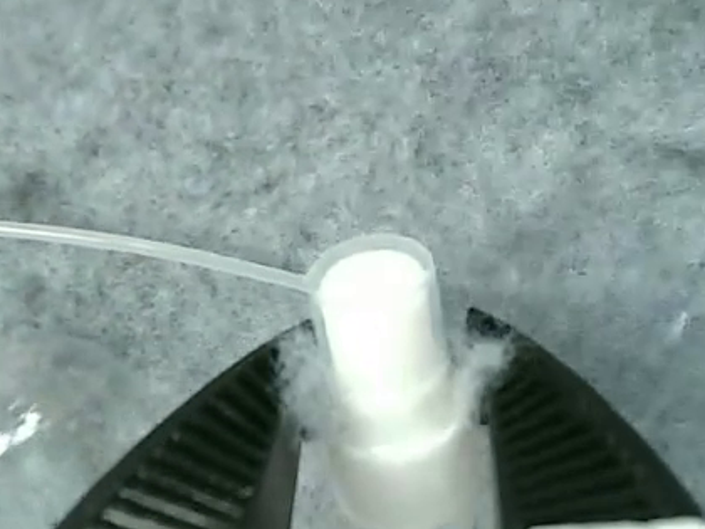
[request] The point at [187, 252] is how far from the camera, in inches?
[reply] roughly 6.2 in
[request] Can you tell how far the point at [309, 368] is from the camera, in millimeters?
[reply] roughly 119 mm
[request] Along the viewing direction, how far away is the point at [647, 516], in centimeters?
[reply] roughly 8.4 cm
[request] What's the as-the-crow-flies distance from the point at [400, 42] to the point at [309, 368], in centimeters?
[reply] roughly 6.1 cm
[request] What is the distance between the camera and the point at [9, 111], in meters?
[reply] roughly 0.147 m
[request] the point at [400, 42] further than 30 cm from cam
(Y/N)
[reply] N
